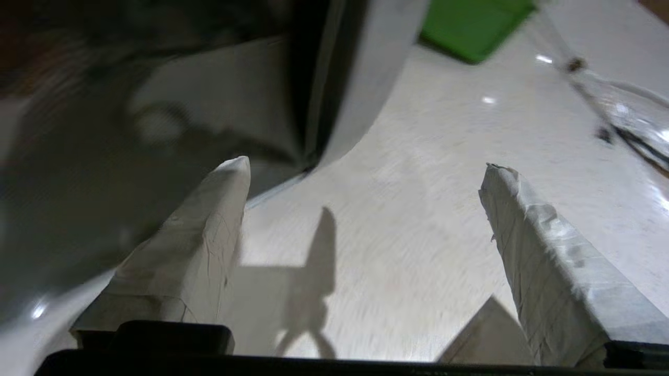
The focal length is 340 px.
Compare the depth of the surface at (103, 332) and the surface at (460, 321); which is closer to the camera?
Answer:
surface at (103, 332)
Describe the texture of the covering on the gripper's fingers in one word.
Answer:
Wrinkled
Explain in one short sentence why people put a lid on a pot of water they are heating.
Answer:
A lid traps the heat so the water boils sooner.
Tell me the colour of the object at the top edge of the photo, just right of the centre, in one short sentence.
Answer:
It is bright green.
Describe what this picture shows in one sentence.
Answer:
Two gripper fingers wrapped in pale, wrinkled tape reach over a shiny light surface, with a dark glossy appliance-like object on the left, a green object at the top and a clear plastic-looking item on the right.
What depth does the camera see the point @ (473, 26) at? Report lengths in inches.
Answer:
17.2
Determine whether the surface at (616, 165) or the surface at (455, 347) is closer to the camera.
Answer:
surface at (455, 347)
